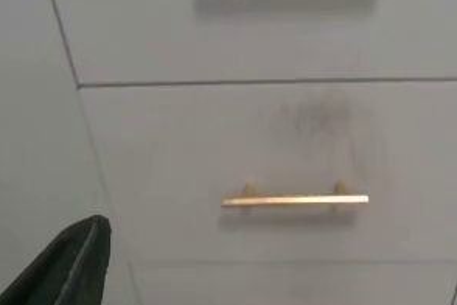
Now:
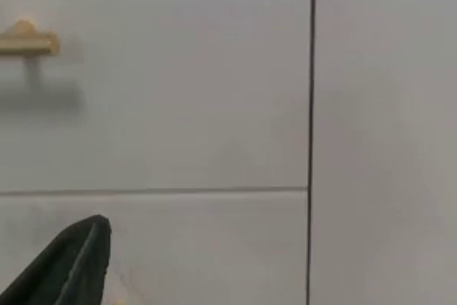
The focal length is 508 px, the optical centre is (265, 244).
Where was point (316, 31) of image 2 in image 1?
out of view
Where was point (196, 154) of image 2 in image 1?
[443, 44]
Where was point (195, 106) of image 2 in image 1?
[453, 5]
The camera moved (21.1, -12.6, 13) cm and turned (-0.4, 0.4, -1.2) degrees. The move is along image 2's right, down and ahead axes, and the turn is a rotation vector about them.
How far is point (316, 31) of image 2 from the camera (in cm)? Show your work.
Match in image 1: out of view, so can't triangulate
Estimated depth ≈ 28.3 cm
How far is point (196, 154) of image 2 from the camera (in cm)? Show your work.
Match in image 1: (443, 44)
Lens distortion: small
With the camera's turn undone = (443, 44) rotated by (0.4, -0.4, 1.2) degrees = (444, 44)
Disparity in x = 444 - 196 = 248 px
Pixels from centre = 444 - 265 = 179 px
Depth = (focal length * move right - pixels from centre * move ahead) / disparity = (508 * 21.1 - 179 * 13) / 248 = (10718.8 - 2327) / 248 = 8391.8 / 248 = 33.8 cm
